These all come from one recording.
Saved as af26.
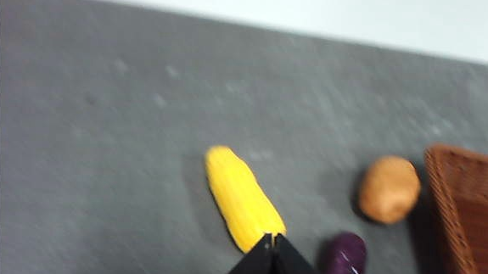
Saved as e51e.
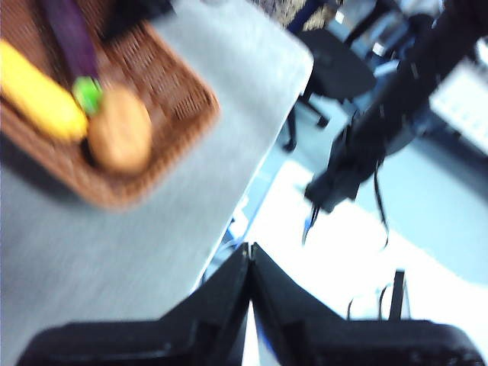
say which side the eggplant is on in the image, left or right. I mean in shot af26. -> right
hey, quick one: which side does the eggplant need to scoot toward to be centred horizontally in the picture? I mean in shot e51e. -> right
